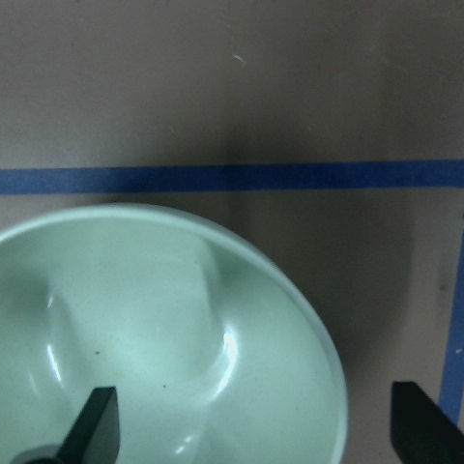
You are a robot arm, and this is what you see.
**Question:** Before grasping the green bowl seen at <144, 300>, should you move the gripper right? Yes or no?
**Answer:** No.

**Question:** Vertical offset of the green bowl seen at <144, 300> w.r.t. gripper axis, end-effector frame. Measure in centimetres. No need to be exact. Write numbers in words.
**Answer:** Up by three centimetres.

